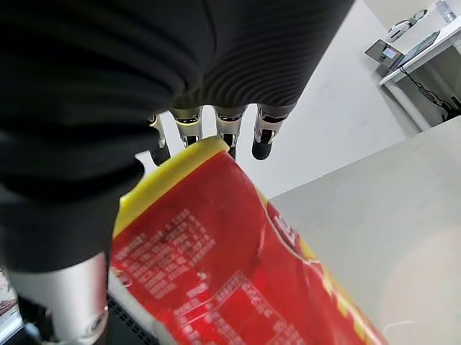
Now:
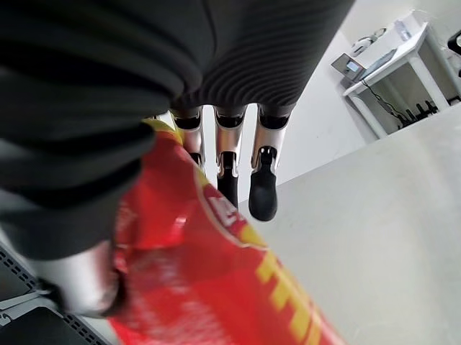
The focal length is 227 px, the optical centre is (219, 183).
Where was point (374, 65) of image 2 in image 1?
[414, 50]
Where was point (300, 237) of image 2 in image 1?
[328, 236]
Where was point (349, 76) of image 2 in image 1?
[386, 64]
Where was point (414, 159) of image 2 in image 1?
[454, 155]
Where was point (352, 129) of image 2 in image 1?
[389, 120]
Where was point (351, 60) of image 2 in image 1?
[387, 46]
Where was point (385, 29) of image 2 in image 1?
[425, 11]
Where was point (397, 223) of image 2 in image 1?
[431, 223]
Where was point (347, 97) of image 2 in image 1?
[384, 86]
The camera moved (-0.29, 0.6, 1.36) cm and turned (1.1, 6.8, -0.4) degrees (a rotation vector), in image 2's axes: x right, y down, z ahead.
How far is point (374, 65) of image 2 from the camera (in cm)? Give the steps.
In image 1: (414, 50)
Lens distortion: small
Without the rotation = (414, 50) rotated by (-1.1, -6.8, 0.4) degrees = (370, 68)
Parallax in x = 370 − 374 = -4 px, too small to triangulate
Depth ≈ 123.3 cm
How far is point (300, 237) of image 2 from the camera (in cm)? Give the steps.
In image 1: (328, 236)
Lens distortion: small
Without the rotation = (328, 236) rotated by (-1.1, -6.8, 0.4) degrees = (297, 239)
Parallax in x = 297 − 300 = -3 px, too small to triangulate
Depth ≈ 41.5 cm
